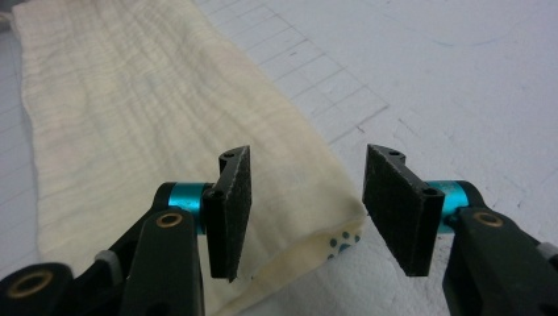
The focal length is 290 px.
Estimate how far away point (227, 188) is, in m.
0.07
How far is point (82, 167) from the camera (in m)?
0.16
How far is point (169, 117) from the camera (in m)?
0.18
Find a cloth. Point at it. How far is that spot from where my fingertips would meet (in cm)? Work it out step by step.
Where the fingertips would meet: pixel (301, 174), depth ≈ 11.2 cm
Cloth: pixel (148, 96), depth ≈ 18.9 cm
Forward = object depth - fingertip depth = 18.9 - 11.2 = 7.7 cm
Right of the fingertips ≈ -9.5 cm
Down from the fingertips ≈ -4.7 cm
Straight-line distance = sqrt(forward^2 + right^2 + down^2) = sqrt(7.7^2 + (-9.5)^2 + (-4.7)^2) = 13.1 cm
